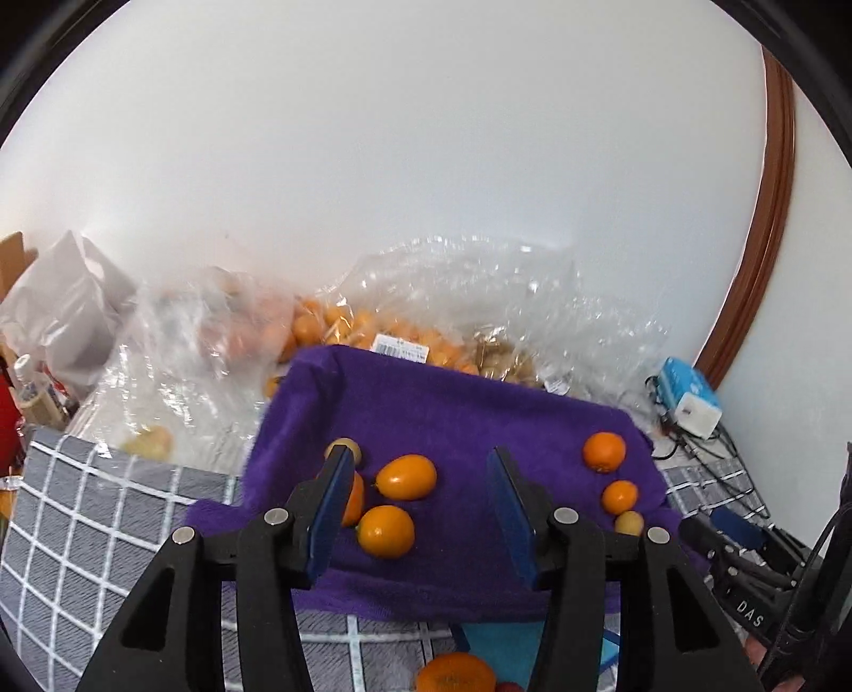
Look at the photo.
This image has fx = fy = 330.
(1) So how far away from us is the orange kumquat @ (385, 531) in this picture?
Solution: 0.170 m
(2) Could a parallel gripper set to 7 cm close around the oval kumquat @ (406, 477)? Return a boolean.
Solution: true
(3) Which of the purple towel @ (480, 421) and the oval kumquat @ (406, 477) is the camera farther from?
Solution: the purple towel
